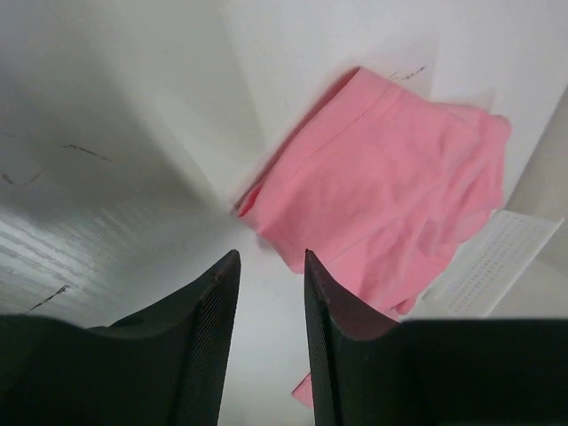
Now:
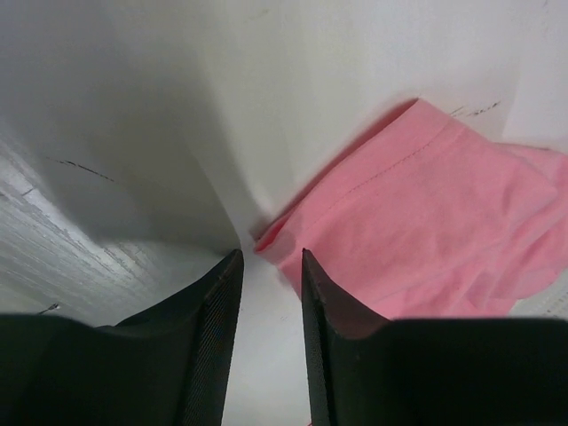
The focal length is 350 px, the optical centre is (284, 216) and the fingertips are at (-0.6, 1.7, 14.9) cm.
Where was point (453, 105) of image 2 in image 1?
[389, 70]
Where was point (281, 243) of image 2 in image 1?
[259, 208]
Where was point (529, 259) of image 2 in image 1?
[465, 203]
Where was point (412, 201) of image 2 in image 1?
[366, 157]
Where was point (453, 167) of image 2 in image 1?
[395, 124]
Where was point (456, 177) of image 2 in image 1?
[399, 132]
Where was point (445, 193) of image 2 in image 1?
[392, 148]
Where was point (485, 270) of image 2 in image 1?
[431, 217]
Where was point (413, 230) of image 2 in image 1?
[369, 182]
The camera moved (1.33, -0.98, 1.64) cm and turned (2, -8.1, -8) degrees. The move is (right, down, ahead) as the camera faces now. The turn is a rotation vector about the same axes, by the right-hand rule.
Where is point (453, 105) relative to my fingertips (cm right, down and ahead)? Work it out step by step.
In image 1: (389, 70)
Lens distortion: small
With the camera's turn undone = (389, 70) rotated by (-2, 8.1, 8) degrees = (464, 96)
Parallax in x = 464 - 453 = 11 px
Pixels from centre = 464 - 284 = 180 px
Depth = (focal length · move right - pixels from centre · move ahead) / parallax = (350 · 1.33 - 180 · 1.64) / 11 = (465.5 - 295.2) / 11 = 170.3 / 11 = 15.5 cm
Right of the camera = (x - centre x) · depth / focal length = (453 - 284) · 15.5 / 350 = 7.5 cm
Down from the camera = (y - centre y) · depth / focal length = (105 - 216) · 15.5 / 350 = -4.9 cm
Offset = (right, down, depth) - fingertips = (7.5, -4.9, 15.5) - (-0.6, 1.7, 14.9) = (8.1, -6.6, 0.6) cm
Between the fingers? no
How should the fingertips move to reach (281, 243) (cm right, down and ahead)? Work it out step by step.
In image 1: (259, 208)
Lens distortion: small
With the camera's turn undone = (259, 208) rotated by (-2, 8.1, 8) degrees = (309, 220)
Parallax in x = 309 - 281 = 28 px
Pixels from centre = 309 - 284 = 25 px
Depth = (focal length · move right - pixels from centre · move ahead) / parallax = (350 · 1.33 - 25 · 1.64) / 28 = (465.5 - 41) / 28 = 424.5 / 28 = 15.2 cm
Right of the camera = (x - centre x) · depth / focal length = (281 - 284) · 15.2 / 350 = -0.1 cm
Down from the camera = (y - centre y) · depth / focal length = (243 - 216) · 15.2 / 350 = 1.2 cm
Offset = (right, down, depth) - fingertips = (-0.1, 1.2, 15.2) - (-0.6, 1.7, 14.9) = (0.5, -0.5, 0.3) cm
Between the fingers? maybe
